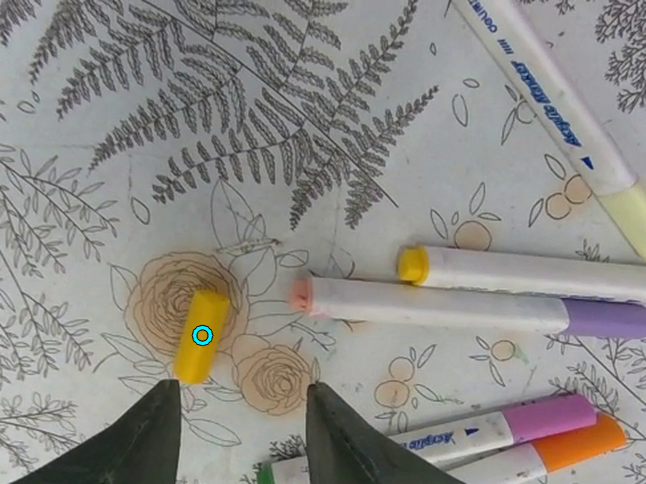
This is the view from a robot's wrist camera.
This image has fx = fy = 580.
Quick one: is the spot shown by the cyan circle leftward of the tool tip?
yes
